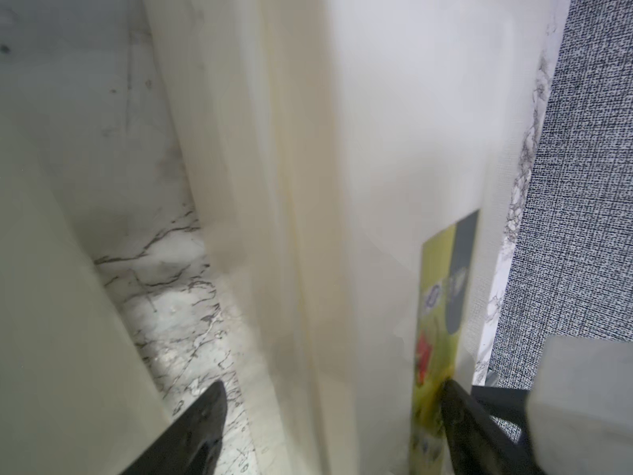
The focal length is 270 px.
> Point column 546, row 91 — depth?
about 12.5 in
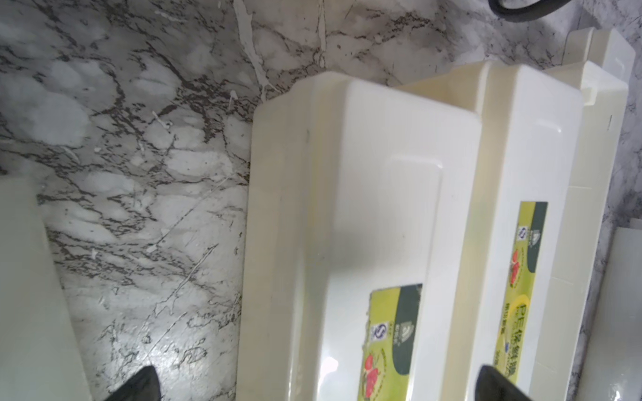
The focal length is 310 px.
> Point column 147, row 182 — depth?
about 5.9 in
